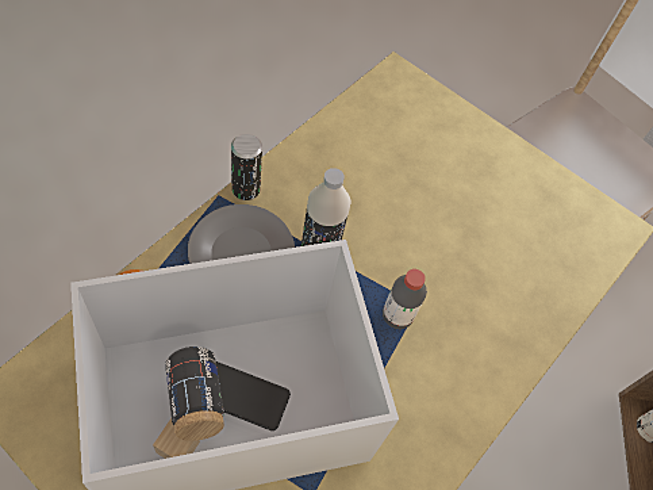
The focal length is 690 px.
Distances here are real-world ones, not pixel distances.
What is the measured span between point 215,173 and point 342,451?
1.603 m

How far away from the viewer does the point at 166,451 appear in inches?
38.38

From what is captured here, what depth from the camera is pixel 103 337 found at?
1.052m

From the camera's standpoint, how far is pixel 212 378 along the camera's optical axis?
98.4cm

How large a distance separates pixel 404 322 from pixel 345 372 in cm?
13.6

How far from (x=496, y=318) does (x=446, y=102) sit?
0.484 metres

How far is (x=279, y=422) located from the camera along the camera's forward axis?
3.454 ft

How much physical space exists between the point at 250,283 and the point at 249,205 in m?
0.259

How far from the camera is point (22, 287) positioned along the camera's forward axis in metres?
2.111

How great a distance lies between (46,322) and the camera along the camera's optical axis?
6.770 ft

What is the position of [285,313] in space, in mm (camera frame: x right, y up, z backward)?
(-67, -112, -1135)

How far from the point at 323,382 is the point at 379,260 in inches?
9.77

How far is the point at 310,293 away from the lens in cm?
108.9

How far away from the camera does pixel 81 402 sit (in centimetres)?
82.6

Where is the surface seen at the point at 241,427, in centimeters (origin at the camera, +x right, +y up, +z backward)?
(-13.0, -27.6, -105.0)

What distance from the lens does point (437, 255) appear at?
1246mm

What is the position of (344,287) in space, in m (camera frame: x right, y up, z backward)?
(0.025, -0.061, -1.002)
